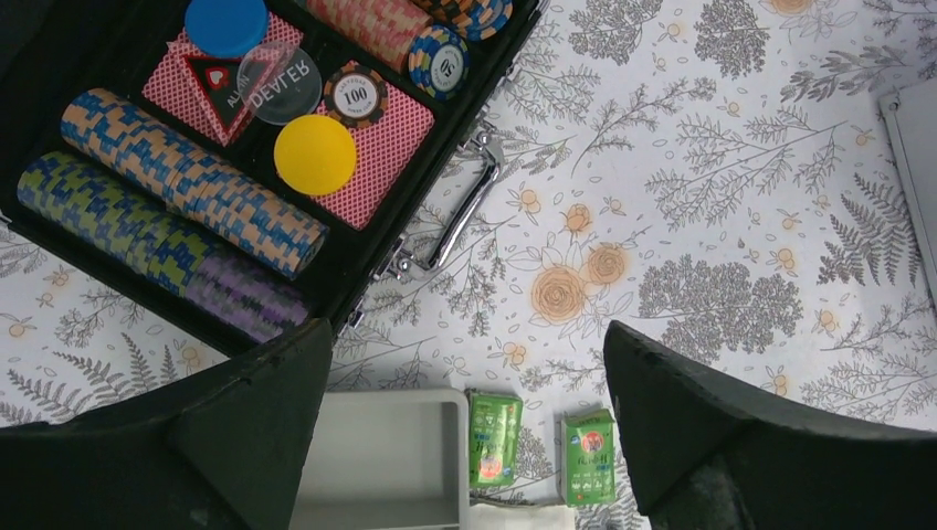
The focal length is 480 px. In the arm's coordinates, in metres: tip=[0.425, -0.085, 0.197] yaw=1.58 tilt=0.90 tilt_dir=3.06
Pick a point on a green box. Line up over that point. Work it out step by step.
Green box: pixel (587, 477)
Where the gripper would land: (437, 302)
Offset right in the image ~ 0.103 m
Offset up in the image ~ -0.121 m
Image right, in the arm's axes = (cos(yaw), sin(yaw)) = (cos(1.58), sin(1.58)) = (-0.009, 1.000)
Image up, in the arm's axes = (-sin(yaw), cos(yaw)) = (-1.000, -0.009)
Move = offset right * image right + offset up * image up = 0.103 * (-0.009, 1.000) + (-0.121) * (-1.000, -0.009) = (0.120, 0.104) m
Target = tip + move = (0.425, -0.085) + (0.120, 0.104) = (0.545, 0.019) m
Length of the move = sqrt(0.120**2 + 0.104**2) = 0.159 m
Lined up before moving (within 0.02 m)? 0.159 >= 0.02, so no
